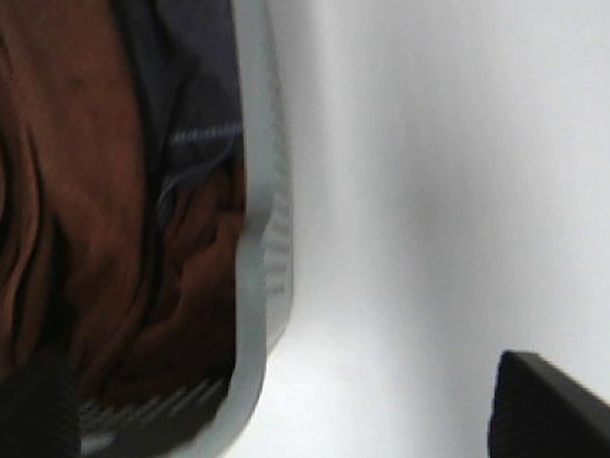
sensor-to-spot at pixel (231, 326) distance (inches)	13.5
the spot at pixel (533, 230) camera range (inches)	16.0
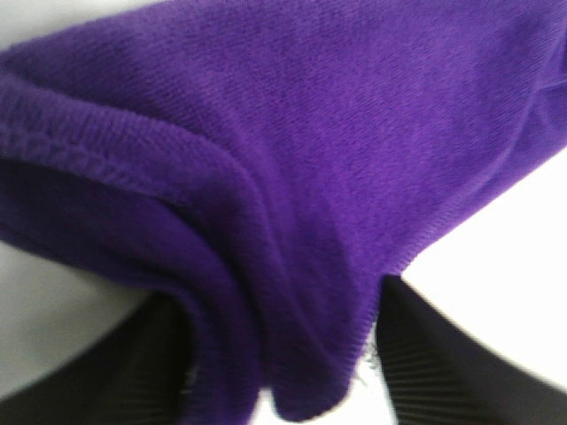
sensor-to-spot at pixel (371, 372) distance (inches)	6.6
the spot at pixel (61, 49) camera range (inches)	3.5
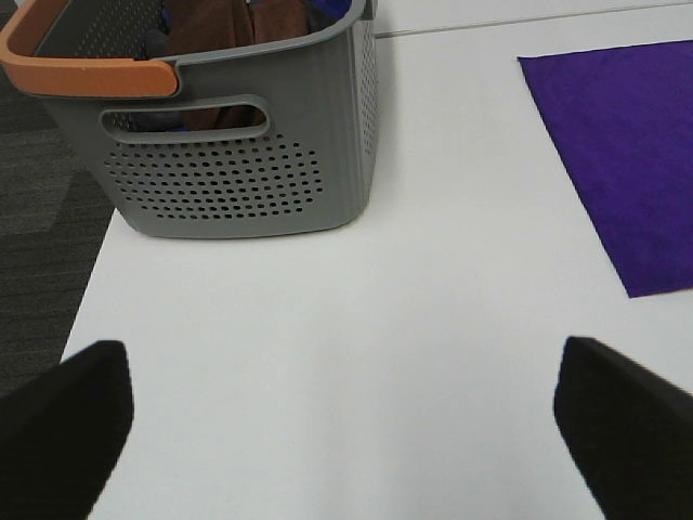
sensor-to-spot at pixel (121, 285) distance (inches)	18.8
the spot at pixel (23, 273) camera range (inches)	60.5
